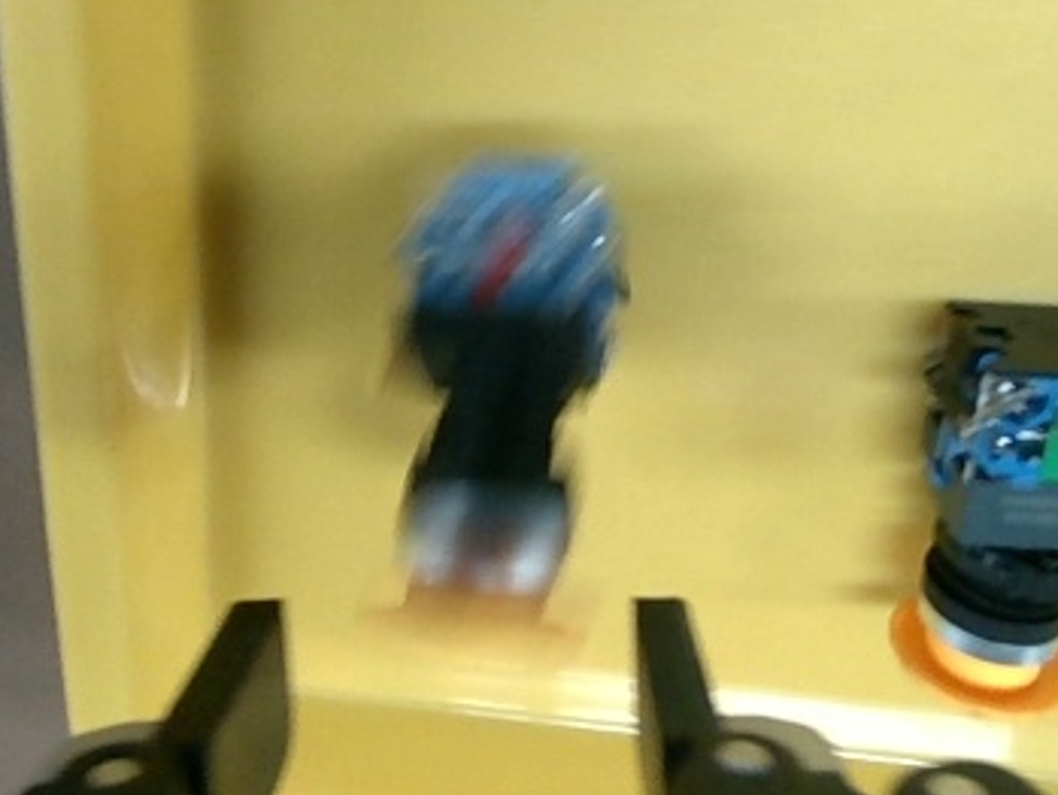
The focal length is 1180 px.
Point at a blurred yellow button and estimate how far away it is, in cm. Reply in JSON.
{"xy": [498, 374], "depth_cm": 21.0}
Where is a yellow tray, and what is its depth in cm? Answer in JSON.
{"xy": [104, 107], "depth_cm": 20.9}
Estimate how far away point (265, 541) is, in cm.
27.3
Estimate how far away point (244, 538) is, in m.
0.273
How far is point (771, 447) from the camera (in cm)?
25.4
